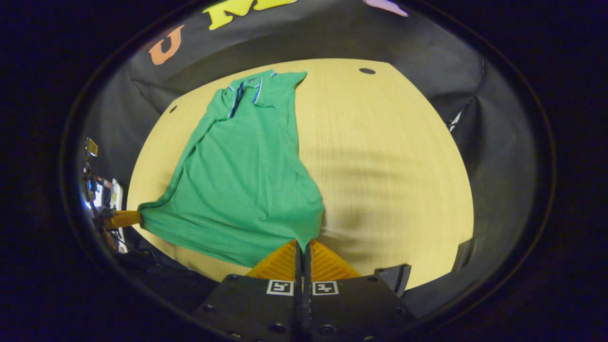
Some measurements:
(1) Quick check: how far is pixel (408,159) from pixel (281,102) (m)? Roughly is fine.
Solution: 0.29 meters
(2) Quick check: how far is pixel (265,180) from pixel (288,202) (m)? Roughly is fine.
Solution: 0.05 meters
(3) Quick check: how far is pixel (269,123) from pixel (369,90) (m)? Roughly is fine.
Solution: 0.27 meters
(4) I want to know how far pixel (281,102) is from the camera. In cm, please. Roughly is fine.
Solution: 30 centimeters, roughly.
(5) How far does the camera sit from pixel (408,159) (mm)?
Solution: Depth: 203 millimeters.
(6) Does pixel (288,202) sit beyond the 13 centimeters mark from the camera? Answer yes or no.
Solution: Yes.
